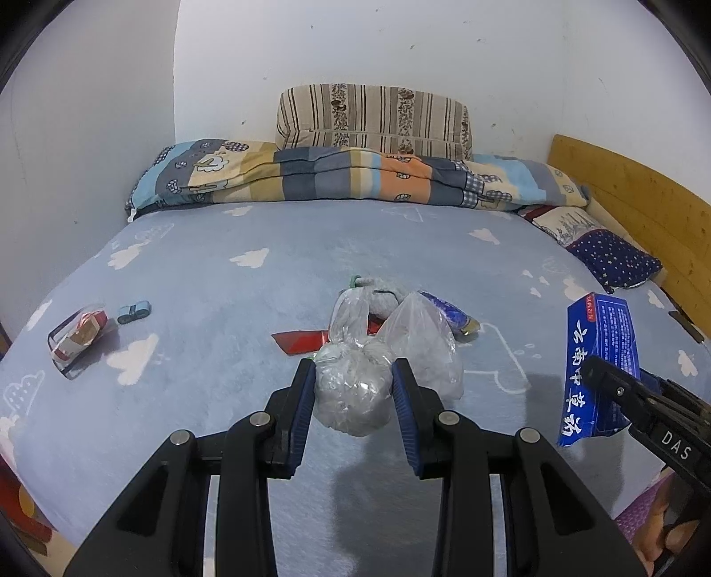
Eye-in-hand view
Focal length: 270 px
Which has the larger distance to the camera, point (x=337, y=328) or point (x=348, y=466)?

Depth comparison of point (x=337, y=328) and point (x=348, y=466): the farther is point (x=348, y=466).

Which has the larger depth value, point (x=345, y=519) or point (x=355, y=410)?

In this photo, of point (x=345, y=519) and point (x=355, y=410), the more distant one is point (x=345, y=519).

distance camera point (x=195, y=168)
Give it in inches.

Measured from the camera, point (x=195, y=168) is 28 inches away.

